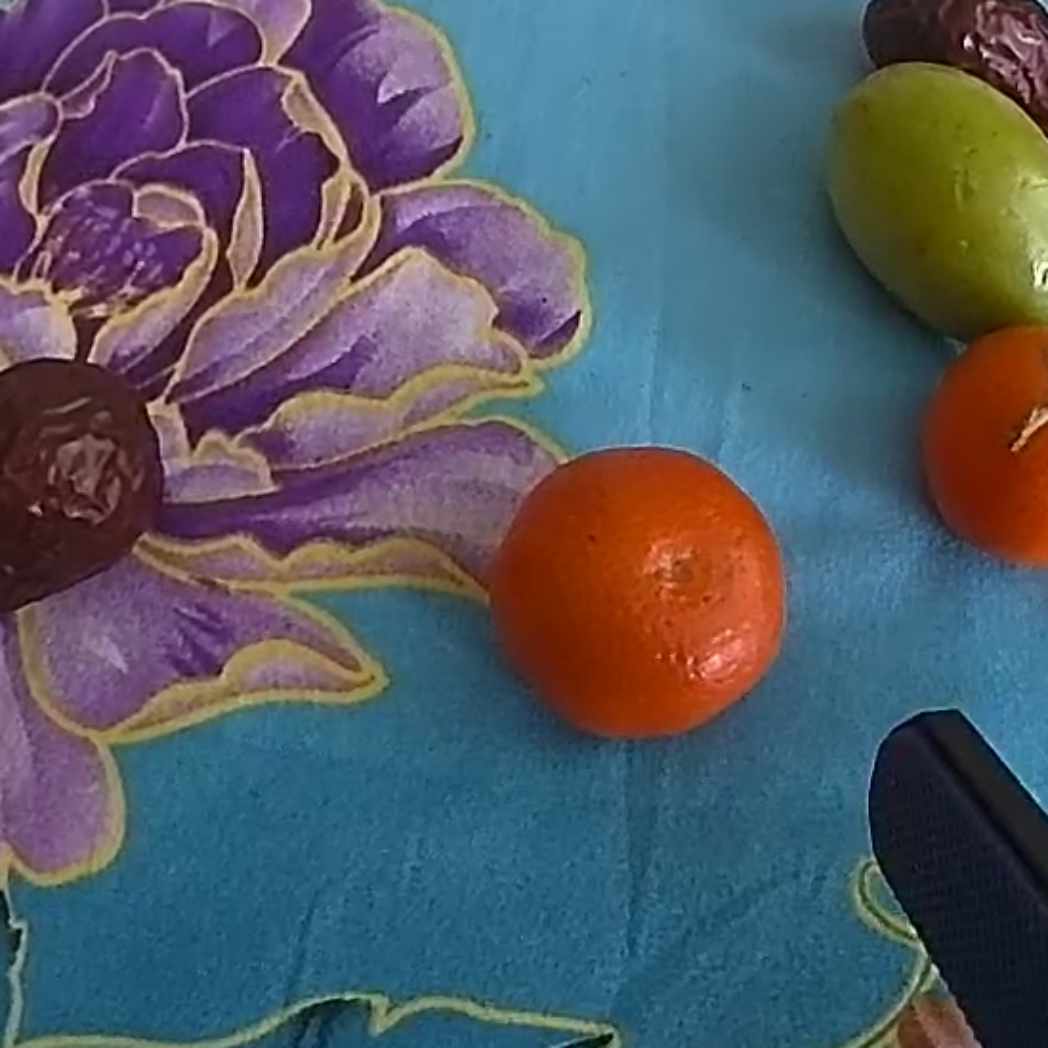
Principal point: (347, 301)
Q: xyz of the dark brown wrinkled date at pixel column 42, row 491 relative to the camera, in m, axes x right, y down, z forward.
A: [-0.045, 0.017, 0.155]
